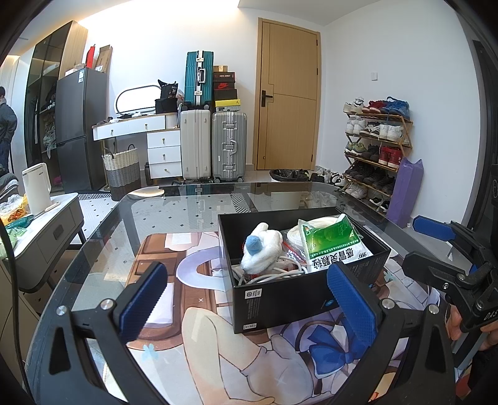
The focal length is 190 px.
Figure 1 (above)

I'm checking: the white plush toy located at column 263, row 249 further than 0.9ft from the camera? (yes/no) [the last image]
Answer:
no
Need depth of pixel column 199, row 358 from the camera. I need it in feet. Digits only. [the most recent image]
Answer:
0.4
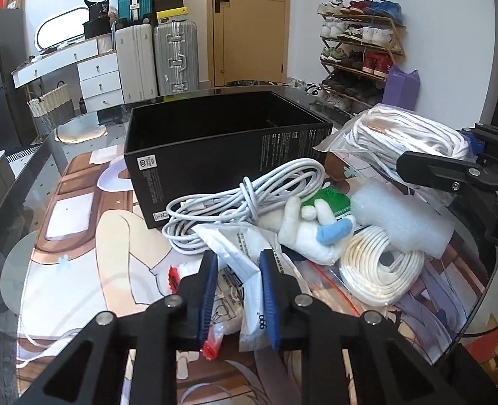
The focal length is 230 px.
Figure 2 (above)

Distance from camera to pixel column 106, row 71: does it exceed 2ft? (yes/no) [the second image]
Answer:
yes
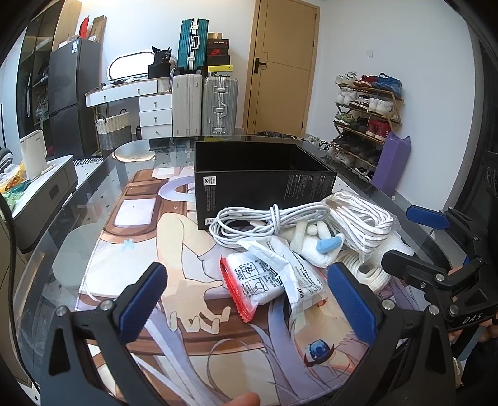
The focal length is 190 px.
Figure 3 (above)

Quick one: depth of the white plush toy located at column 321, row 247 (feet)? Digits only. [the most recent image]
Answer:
0.5
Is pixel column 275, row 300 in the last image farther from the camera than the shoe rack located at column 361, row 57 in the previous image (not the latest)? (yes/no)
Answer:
no
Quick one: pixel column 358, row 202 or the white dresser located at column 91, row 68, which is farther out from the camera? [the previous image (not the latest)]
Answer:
white dresser located at column 91, row 68
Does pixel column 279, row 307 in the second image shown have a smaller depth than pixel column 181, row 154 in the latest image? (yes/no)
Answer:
yes
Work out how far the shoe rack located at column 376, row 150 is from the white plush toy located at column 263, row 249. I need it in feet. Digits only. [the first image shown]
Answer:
5.6
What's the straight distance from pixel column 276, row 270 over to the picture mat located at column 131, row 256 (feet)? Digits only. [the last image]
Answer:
0.5
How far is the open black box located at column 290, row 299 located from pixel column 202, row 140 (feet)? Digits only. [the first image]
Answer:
5.8
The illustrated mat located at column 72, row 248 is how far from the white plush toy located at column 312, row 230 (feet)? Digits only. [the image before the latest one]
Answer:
0.6
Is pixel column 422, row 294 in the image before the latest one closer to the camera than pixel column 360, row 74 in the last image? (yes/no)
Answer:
yes
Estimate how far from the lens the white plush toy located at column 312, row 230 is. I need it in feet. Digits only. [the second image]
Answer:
0.5
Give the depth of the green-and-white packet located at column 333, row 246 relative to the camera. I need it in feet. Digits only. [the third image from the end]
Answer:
0.6
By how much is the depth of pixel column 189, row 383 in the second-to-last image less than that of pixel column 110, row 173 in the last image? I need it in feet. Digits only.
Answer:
0.8
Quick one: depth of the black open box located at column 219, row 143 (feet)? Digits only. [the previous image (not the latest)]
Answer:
0.5
